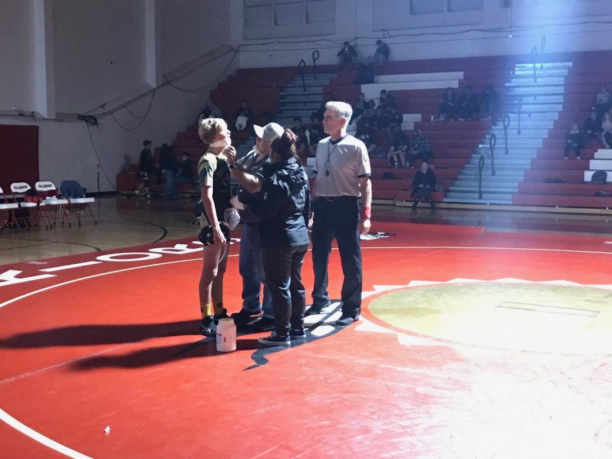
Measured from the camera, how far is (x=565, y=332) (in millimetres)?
5129

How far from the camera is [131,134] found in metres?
21.6

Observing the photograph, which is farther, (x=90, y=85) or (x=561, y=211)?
(x=90, y=85)

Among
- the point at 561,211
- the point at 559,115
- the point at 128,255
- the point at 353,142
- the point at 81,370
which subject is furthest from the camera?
the point at 559,115

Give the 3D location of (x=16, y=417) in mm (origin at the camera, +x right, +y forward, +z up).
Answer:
(-1490, 3561, -966)

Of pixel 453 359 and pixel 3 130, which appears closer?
pixel 453 359

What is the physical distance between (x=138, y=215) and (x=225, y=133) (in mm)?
10134

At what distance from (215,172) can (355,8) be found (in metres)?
20.0

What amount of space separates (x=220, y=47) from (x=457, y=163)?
36.2 ft

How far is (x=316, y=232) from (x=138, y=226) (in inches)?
301

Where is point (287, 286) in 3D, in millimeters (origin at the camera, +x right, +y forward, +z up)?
(-129, 4773, -394)

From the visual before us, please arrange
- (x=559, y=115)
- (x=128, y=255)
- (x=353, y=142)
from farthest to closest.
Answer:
1. (x=559, y=115)
2. (x=128, y=255)
3. (x=353, y=142)

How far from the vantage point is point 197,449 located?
3174 millimetres

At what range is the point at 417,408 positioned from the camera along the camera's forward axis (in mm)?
3666

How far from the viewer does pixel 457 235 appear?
436 inches

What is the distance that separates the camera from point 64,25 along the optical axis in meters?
18.3

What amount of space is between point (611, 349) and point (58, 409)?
3.55 meters

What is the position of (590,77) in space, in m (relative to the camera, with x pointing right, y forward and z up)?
(7.92, 19.25, 4.22)

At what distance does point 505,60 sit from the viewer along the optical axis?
69.2ft

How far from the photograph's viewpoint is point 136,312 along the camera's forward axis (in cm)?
583

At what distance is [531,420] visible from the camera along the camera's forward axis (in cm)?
350

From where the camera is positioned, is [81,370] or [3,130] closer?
[81,370]

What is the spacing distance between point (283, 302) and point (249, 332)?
0.58 meters
